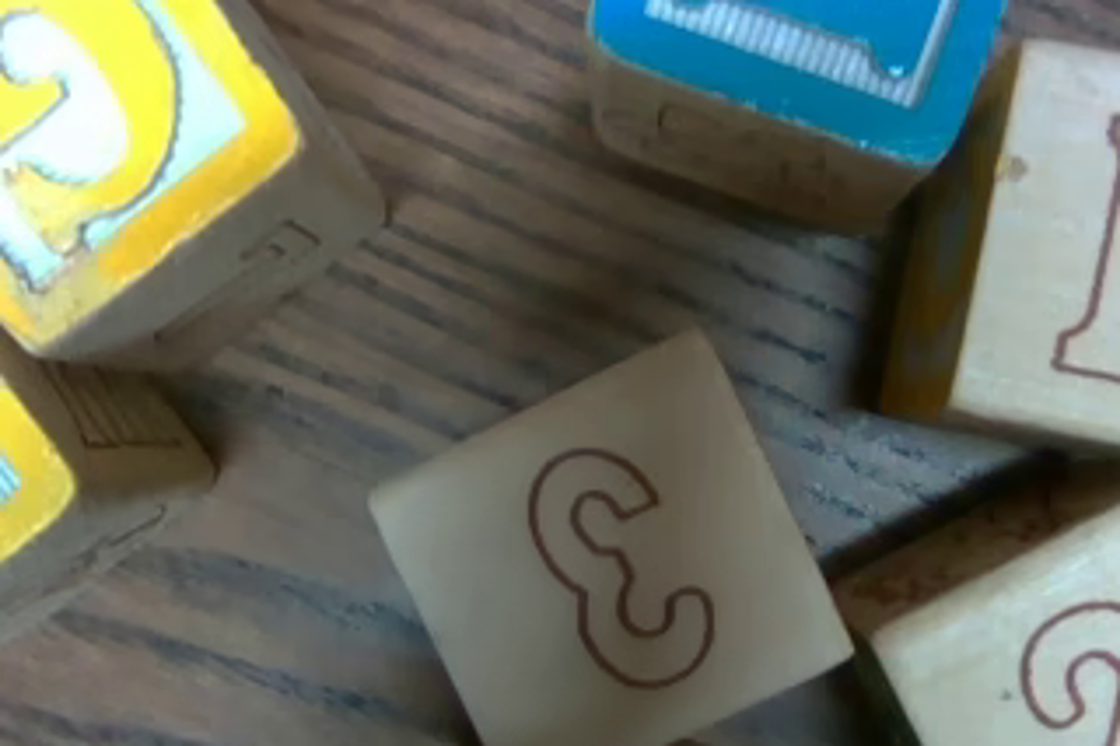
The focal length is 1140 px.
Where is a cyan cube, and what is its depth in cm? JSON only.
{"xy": [792, 26], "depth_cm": 8.7}
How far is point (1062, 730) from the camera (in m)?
0.089
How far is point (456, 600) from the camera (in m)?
0.091
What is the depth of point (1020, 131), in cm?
8.7
